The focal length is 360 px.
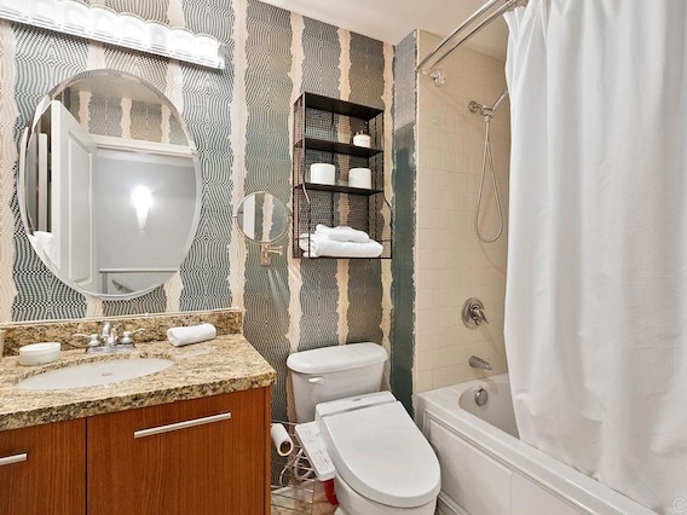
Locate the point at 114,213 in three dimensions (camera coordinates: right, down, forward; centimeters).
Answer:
(-89, -17, 144)

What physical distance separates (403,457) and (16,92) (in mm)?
1927

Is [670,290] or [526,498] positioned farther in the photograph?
[526,498]

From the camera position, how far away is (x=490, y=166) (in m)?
2.02

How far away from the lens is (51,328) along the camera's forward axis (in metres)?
1.32

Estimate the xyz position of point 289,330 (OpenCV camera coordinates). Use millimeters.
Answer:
(-256, 353, 1733)

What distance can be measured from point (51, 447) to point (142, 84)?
51.0 inches

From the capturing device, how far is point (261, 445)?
3.56 feet

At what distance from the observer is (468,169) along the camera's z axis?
6.47 feet

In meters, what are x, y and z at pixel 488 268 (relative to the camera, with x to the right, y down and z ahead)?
(0.85, 0.07, 2.06)

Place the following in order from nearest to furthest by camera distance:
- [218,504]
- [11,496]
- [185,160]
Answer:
[11,496] < [218,504] < [185,160]

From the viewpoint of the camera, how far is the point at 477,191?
200cm

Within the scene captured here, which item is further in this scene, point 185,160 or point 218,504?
point 185,160

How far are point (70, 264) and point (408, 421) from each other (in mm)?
1490

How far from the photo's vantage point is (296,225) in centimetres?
172

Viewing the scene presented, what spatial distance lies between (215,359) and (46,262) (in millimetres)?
725

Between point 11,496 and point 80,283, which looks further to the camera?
point 80,283

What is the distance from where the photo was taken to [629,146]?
3.22ft

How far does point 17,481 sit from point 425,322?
154 centimetres

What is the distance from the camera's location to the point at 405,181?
190 cm

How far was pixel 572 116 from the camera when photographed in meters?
1.15

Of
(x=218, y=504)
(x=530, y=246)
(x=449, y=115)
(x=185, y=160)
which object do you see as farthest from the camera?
(x=449, y=115)

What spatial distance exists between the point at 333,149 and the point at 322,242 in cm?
50
